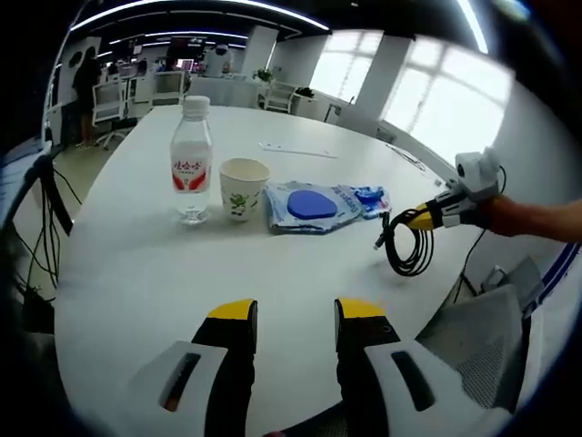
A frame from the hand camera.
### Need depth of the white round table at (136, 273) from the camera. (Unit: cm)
16.7

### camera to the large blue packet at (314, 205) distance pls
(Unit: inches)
14.5

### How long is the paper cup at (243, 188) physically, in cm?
9.5

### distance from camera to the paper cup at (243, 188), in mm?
246

